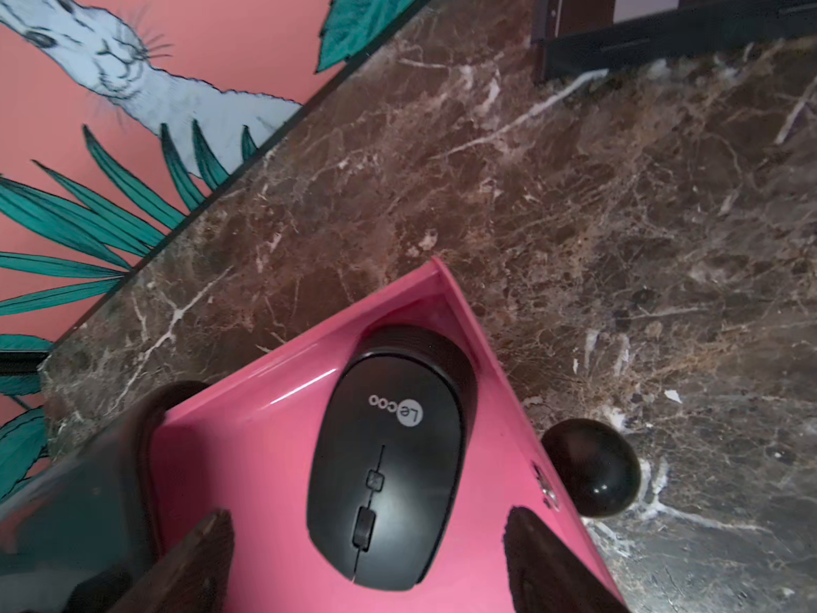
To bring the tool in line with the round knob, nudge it right.
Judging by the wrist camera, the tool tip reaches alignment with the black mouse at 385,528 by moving down.
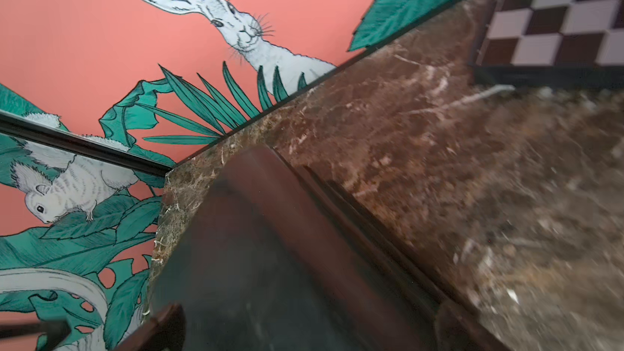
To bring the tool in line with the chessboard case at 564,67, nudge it right.
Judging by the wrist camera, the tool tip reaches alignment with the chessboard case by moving up.
